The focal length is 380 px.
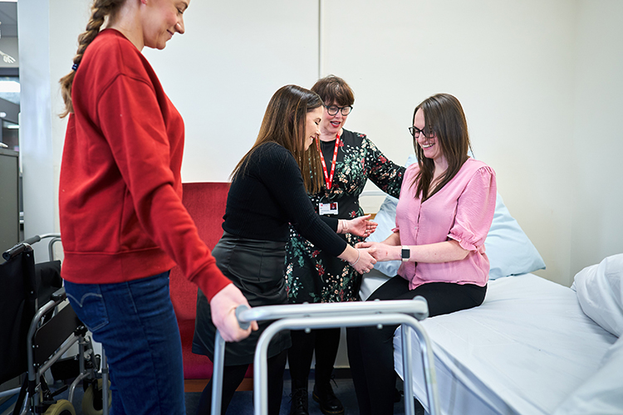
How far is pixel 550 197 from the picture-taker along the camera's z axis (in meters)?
2.37

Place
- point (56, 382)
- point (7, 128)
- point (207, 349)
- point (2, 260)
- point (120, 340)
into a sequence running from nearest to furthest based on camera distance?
point (120, 340), point (207, 349), point (2, 260), point (56, 382), point (7, 128)

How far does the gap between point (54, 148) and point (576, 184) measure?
10.1ft

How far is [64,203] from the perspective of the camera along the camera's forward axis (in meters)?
0.72

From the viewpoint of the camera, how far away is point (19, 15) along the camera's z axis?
6.75 ft

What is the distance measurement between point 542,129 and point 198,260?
7.94 feet

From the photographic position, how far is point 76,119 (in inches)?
30.0

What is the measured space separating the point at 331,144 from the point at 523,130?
1.32 m

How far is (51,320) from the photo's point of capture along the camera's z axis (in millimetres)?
1510

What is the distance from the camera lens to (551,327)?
1.22m

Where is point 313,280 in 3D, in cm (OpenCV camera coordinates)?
(1, 33, 170)

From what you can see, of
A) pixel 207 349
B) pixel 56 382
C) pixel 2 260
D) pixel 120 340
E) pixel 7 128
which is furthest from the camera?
pixel 7 128

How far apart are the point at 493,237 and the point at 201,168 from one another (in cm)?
164

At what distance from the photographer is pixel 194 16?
2148 millimetres

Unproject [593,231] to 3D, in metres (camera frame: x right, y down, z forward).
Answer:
(1.62, 0.14, 2.19)

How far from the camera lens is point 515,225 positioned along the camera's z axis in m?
2.03

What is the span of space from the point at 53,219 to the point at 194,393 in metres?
1.25

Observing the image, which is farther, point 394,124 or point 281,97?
point 394,124

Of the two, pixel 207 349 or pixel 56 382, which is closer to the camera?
pixel 207 349

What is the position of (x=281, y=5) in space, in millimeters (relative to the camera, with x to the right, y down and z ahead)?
(-173, -1157, 2172)

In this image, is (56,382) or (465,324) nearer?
(465,324)

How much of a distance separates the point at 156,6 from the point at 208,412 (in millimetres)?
1109

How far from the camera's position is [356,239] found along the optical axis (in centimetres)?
180
